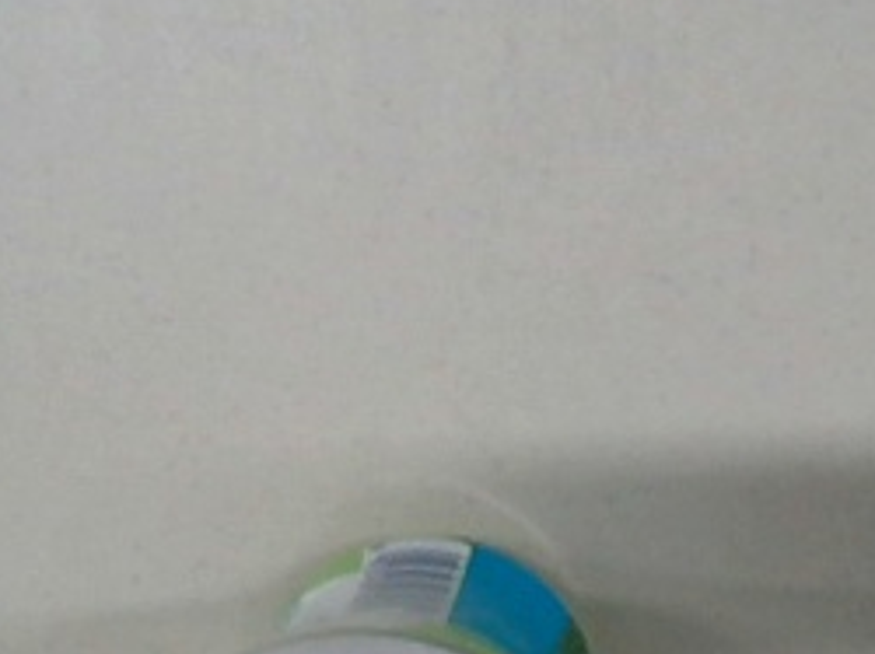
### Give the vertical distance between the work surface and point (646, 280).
0.000 meters.

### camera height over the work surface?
0.202 meters.

